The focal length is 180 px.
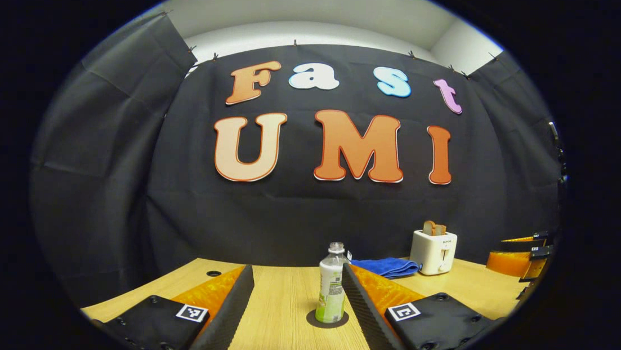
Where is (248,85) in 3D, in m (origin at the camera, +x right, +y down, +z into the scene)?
(-0.308, -0.536, 0.796)

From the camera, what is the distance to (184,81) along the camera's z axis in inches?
31.42

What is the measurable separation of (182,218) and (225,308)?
73.0 cm

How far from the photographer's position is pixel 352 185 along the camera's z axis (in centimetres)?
65.6

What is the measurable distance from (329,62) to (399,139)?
633 mm

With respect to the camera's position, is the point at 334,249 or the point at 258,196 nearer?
the point at 334,249

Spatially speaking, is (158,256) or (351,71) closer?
(158,256)

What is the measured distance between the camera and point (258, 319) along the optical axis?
26.1 centimetres

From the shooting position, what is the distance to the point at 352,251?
64.1 cm

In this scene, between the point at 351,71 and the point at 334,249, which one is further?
the point at 351,71

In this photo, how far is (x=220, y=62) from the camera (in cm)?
87.0

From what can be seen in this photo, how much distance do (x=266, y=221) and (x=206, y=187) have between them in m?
0.289

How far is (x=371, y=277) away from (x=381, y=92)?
2.996ft

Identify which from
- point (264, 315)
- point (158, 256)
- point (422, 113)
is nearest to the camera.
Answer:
point (264, 315)

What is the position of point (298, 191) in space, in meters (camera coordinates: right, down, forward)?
(-0.045, 0.067, 0.647)

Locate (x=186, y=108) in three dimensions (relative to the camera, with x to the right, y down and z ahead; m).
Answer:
(-0.635, -0.418, 0.723)

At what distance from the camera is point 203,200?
62.4cm

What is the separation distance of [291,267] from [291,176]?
410mm

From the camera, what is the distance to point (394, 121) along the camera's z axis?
0.711 meters

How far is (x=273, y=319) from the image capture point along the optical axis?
0.271 meters

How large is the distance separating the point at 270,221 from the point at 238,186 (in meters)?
0.192

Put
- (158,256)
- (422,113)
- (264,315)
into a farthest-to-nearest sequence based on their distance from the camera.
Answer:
1. (422,113)
2. (158,256)
3. (264,315)

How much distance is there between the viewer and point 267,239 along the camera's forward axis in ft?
2.049
